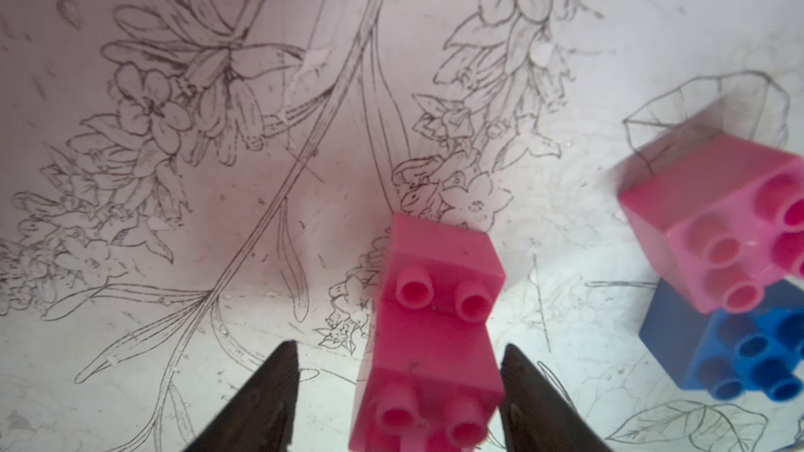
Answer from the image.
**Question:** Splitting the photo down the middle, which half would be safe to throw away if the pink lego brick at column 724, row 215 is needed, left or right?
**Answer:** Left

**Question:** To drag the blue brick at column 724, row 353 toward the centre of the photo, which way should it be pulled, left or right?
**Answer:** Left

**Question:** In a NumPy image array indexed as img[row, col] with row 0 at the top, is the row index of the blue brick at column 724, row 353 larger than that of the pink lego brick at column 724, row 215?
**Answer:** Yes

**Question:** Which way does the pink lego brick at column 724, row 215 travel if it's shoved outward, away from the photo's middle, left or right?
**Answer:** Right

